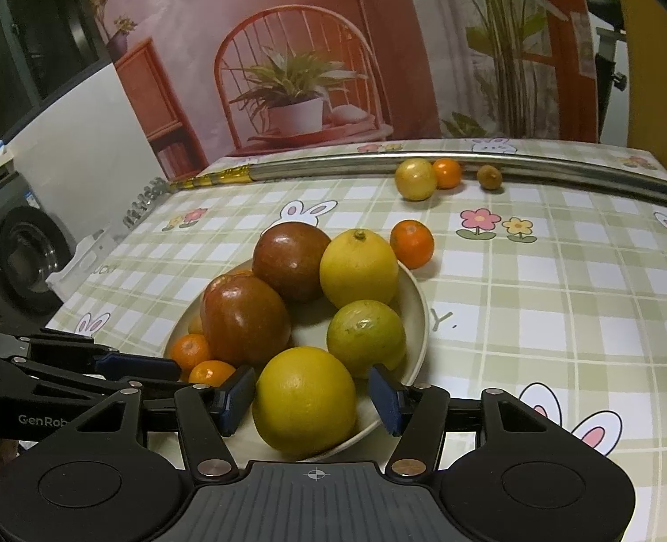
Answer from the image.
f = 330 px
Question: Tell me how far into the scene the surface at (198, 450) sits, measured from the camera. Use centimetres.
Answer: 5.9 centimetres

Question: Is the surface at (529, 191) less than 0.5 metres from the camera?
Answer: yes

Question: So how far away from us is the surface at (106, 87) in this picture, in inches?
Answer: 38.1 inches

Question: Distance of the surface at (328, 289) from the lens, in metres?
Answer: 0.219 metres

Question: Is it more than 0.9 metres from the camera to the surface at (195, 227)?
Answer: no

